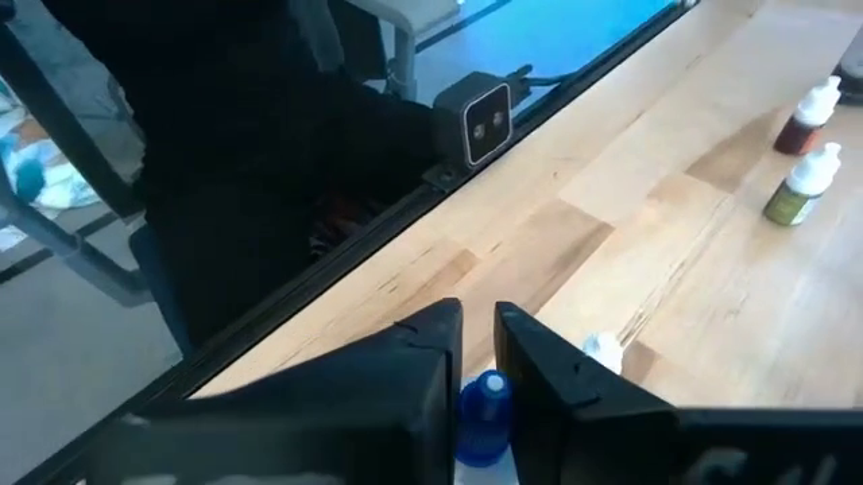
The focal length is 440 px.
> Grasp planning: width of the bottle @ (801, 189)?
1.8 centimetres.
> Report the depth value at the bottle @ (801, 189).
22.8 centimetres.
